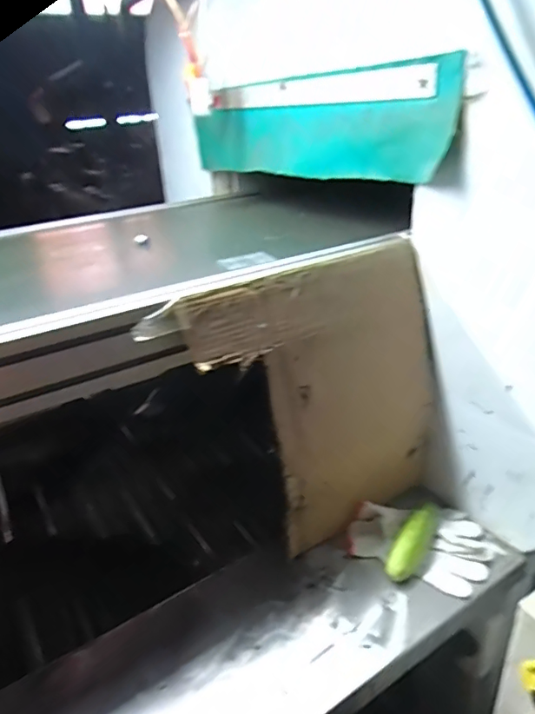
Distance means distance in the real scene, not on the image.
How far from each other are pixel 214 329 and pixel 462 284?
335mm

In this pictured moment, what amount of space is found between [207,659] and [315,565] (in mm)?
183

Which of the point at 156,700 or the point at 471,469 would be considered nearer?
the point at 156,700

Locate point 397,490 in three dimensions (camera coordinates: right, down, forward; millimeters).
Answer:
(201, 206, 790)

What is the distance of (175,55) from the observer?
1227 mm

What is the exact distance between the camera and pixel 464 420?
708 millimetres

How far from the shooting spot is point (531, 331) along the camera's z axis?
616 millimetres

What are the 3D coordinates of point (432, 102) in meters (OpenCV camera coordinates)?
(0.196, -0.303, 0.609)

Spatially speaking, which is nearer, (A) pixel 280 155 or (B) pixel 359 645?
(B) pixel 359 645

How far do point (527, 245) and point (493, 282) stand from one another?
2.34 inches

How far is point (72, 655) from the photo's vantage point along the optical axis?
593mm

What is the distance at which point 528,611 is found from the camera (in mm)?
435

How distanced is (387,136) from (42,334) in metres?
0.50

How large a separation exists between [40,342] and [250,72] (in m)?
0.76

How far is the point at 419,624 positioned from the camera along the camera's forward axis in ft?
1.97

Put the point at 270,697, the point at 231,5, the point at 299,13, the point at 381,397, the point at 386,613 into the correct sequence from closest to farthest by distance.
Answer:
the point at 270,697 → the point at 386,613 → the point at 381,397 → the point at 231,5 → the point at 299,13

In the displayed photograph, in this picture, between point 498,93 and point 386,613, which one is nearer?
point 498,93

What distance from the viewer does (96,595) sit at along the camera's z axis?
879 mm

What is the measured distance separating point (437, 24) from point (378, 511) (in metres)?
1.04

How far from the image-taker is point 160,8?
1125 mm

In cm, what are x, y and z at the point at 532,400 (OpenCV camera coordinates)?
(32.5, 5.4, 62.5)

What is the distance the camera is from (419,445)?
0.78m

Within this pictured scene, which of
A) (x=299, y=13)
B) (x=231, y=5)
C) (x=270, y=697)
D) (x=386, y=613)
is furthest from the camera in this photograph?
(x=299, y=13)
